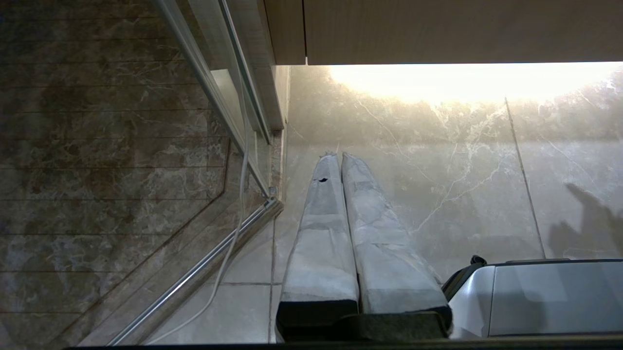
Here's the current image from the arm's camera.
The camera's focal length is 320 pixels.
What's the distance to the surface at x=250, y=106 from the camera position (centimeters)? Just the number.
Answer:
54.6
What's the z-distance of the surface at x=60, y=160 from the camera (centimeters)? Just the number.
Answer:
71.4
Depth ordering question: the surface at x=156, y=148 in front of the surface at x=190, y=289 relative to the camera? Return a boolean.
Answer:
False
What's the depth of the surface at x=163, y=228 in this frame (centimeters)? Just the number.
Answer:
64.9
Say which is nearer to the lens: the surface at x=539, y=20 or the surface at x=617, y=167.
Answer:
surface at x=539, y=20
